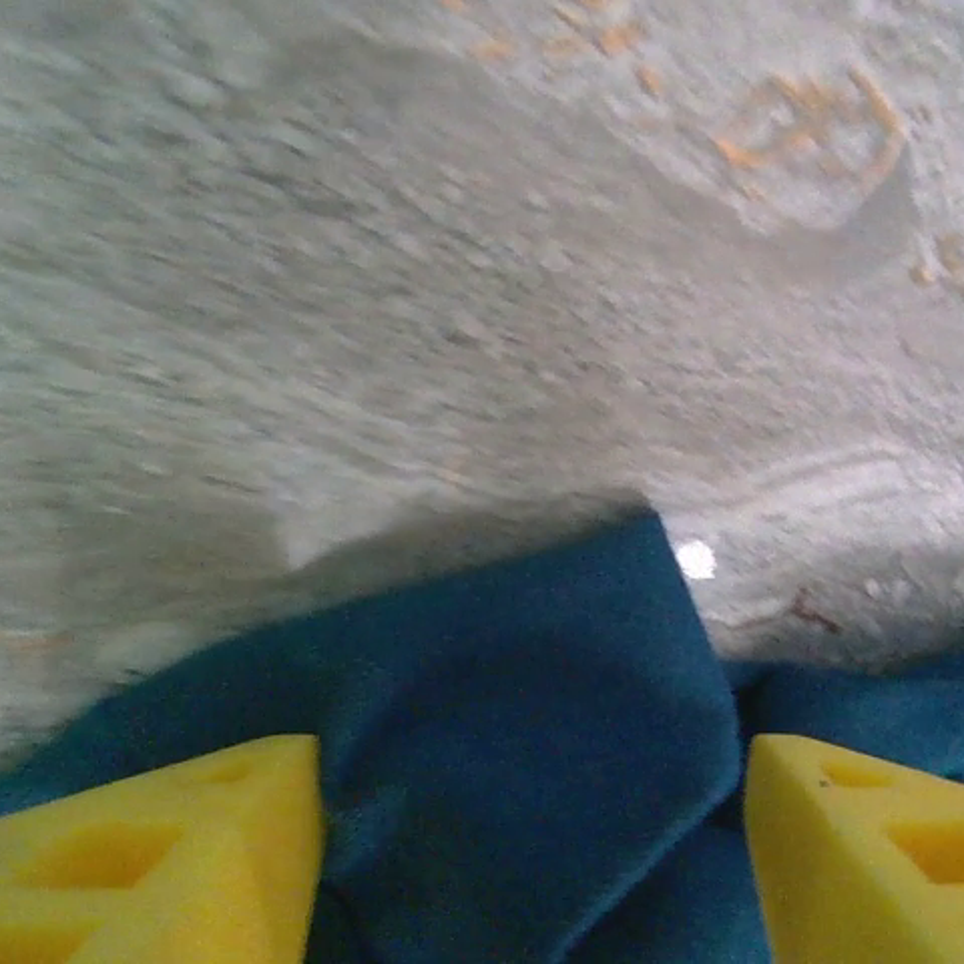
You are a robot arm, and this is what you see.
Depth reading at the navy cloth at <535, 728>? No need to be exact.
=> About 4 inches.
